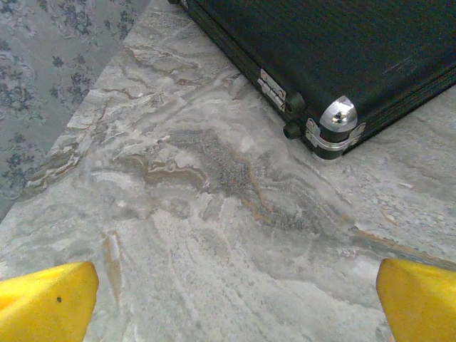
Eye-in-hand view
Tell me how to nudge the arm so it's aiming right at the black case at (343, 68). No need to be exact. 3 inches to the right; 2 inches up.
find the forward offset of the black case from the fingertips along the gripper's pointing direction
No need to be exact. 5 inches.
